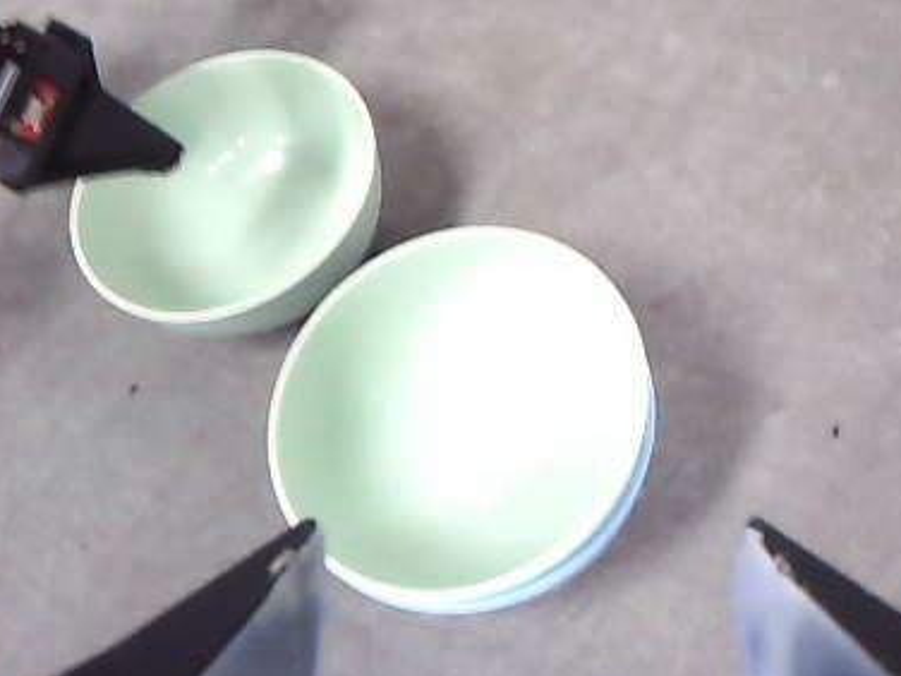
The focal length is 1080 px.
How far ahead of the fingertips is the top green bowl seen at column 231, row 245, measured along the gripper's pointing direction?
14.5 inches

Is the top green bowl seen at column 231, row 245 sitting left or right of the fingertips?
left

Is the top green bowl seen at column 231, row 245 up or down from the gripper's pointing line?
down

